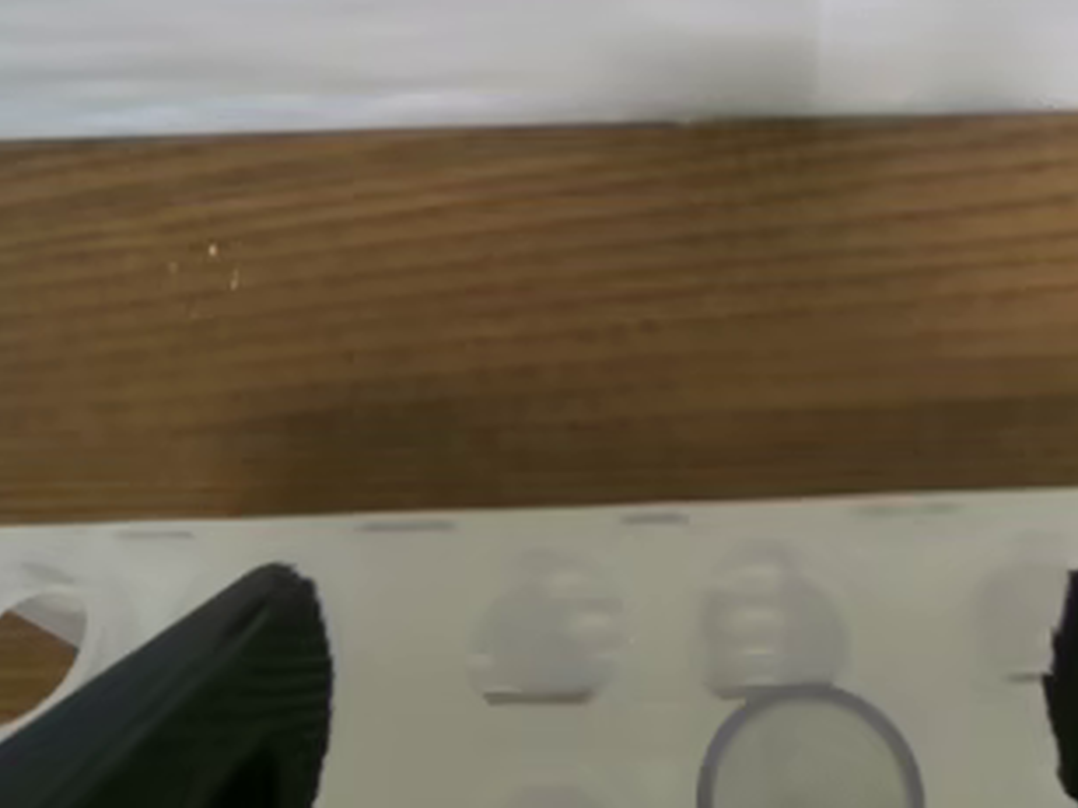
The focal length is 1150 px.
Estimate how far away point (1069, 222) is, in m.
0.269
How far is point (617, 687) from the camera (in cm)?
13.3
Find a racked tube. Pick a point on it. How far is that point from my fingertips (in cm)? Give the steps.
Where the fingertips would meet: pixel (695, 626), depth: about 9.8 cm
Racked tube: pixel (803, 792), depth: about 12.6 cm
Ahead = object depth - fingertip depth = 12.6 - 9.8 = 2.8 cm
Right of the fingertips: about 1.2 cm
Down from the fingertips: about 2.7 cm
Total distance = sqrt(ahead^2 + right^2 + down^2) = sqrt(2.8^2 + 1.2^2 + 2.7^2) = 4.1 cm
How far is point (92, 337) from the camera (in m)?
0.269
